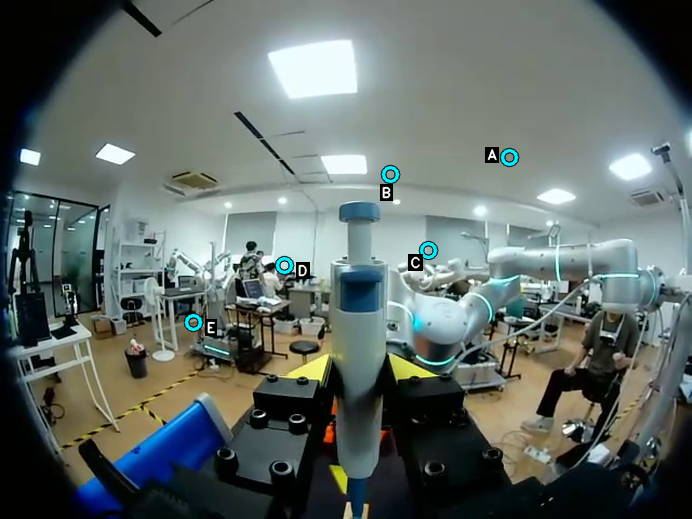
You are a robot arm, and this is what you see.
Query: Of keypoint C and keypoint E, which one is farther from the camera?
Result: Keypoint C.
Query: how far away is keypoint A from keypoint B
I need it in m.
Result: 1.83 meters.
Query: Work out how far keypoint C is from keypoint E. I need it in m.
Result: 5.18 meters.
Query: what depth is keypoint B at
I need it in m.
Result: 3.33 meters.
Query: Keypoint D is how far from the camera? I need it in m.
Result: 5.03 meters.
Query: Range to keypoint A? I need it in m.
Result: 2.13 meters.
